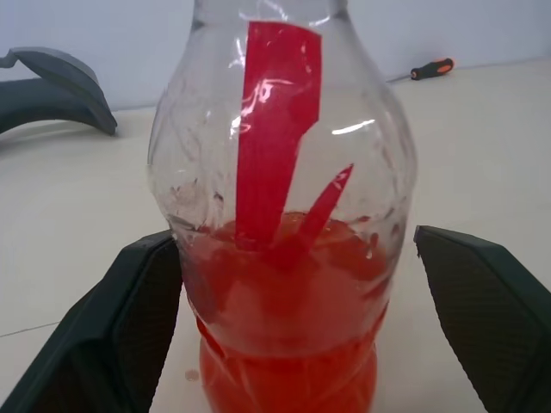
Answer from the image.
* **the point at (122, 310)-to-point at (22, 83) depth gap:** 31 centimeters.
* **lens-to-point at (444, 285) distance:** 9 centimeters.
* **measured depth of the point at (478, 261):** 7 centimeters.
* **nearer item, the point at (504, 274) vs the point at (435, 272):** The point at (504, 274).
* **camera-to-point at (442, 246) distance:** 9 centimeters.
